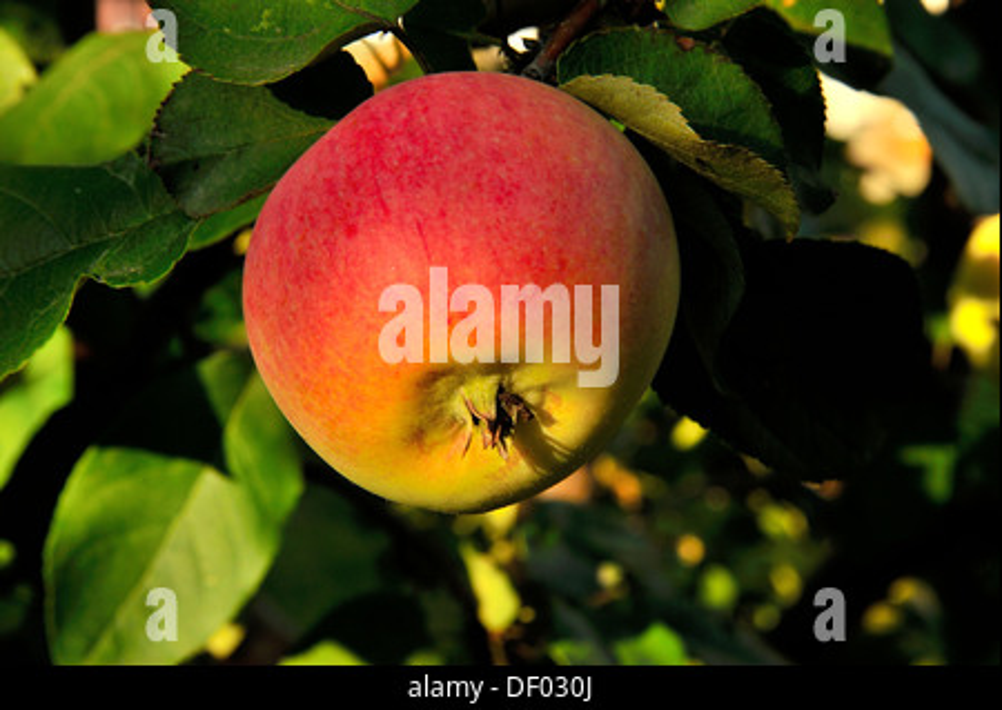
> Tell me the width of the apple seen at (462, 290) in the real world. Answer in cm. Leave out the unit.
6.9
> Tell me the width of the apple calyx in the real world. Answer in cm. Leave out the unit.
1.2
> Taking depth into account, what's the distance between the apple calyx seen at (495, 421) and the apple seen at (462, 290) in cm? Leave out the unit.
2.5
